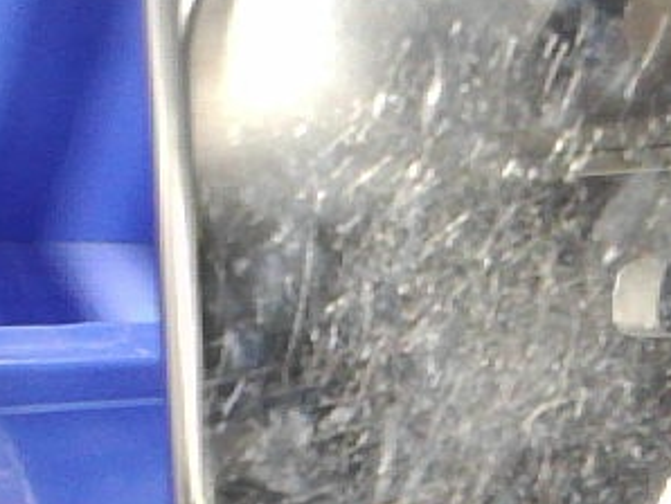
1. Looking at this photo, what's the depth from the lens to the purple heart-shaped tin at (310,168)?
I'd need a view that shows the purple heart-shaped tin, and this one doesn't.
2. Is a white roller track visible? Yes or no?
No
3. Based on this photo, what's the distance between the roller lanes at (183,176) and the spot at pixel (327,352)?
I can't spot any roller lanes.
